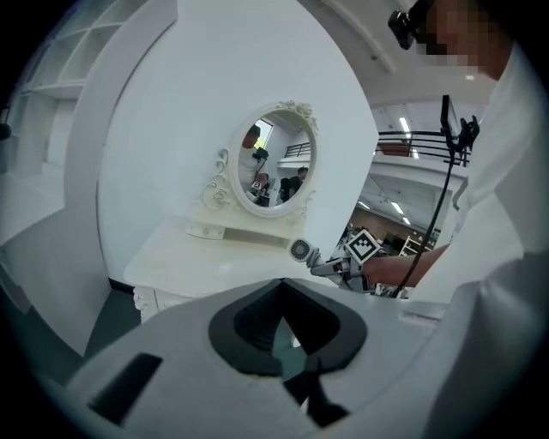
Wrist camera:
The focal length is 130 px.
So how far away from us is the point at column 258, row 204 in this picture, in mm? Looks like 764 mm.
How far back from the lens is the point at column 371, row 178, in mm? I'd say 3168 mm.
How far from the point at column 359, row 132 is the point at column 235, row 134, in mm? roughly 1003 mm
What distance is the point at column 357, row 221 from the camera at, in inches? The depth is 196.2 in.
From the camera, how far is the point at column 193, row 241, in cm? I'd estimate 49.2 cm.
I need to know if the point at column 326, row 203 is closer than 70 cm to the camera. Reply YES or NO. NO
